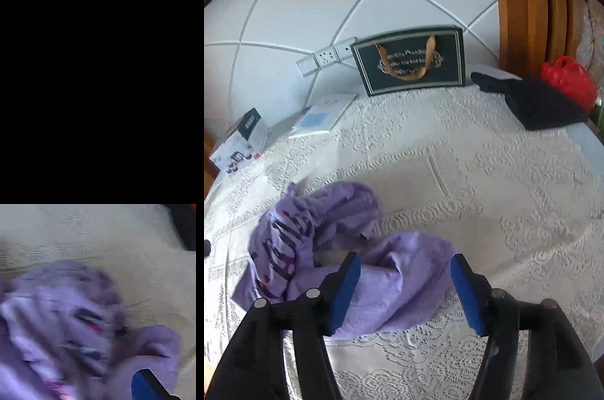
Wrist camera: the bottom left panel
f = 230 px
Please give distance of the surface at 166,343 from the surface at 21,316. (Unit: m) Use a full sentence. The surface at 166,343 and the surface at 21,316 sit about 0.217 m from each other.
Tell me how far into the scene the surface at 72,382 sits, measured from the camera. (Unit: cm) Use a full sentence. The estimated depth of the surface at 72,382 from the camera is 20.5 cm.
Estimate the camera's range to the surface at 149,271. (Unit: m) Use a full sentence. Looking through the camera, the surface at 149,271 is about 0.443 m away.
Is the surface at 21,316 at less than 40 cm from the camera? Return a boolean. true
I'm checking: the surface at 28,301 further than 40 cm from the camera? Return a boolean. false
